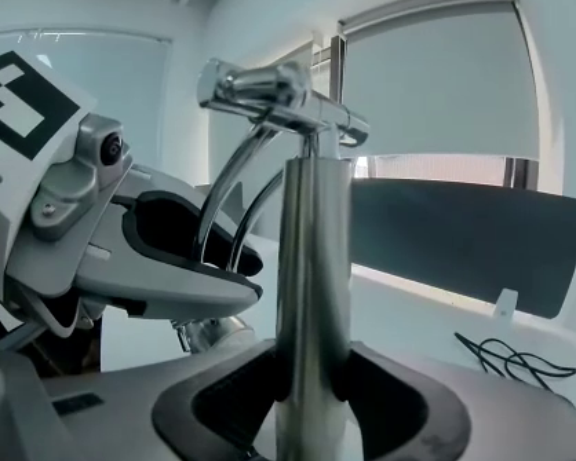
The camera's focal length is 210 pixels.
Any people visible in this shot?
No, there are no people in view.
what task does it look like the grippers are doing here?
two-gripper handling of a chrome metal fixture
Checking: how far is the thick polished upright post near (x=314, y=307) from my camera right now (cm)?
The thick polished upright post near (x=314, y=307) sits about 7.0 cm away.
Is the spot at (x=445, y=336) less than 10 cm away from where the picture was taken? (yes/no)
No.
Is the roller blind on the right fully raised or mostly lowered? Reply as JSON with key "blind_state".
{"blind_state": "mostly lowered"}
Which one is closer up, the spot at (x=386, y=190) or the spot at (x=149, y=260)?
The spot at (x=149, y=260) is closer.
